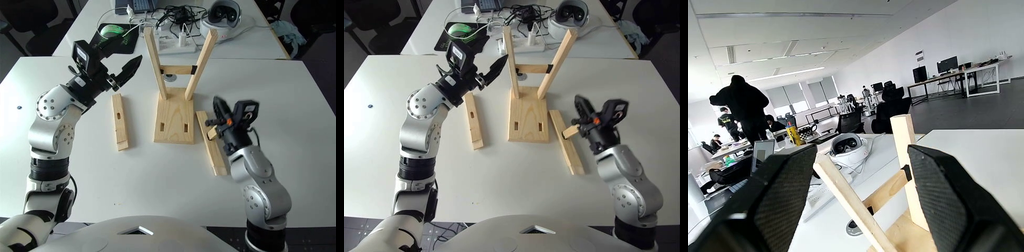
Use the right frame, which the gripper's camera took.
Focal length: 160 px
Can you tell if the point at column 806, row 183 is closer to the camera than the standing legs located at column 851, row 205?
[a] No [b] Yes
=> b
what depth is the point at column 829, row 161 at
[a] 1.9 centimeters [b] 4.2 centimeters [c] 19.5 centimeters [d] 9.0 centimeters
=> c
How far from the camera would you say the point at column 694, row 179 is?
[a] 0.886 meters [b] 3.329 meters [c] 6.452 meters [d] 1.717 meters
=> a
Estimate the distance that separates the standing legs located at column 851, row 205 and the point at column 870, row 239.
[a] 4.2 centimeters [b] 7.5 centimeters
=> b
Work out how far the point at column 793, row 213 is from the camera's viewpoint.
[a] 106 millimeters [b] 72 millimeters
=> b
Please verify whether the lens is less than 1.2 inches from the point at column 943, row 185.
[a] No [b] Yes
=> a
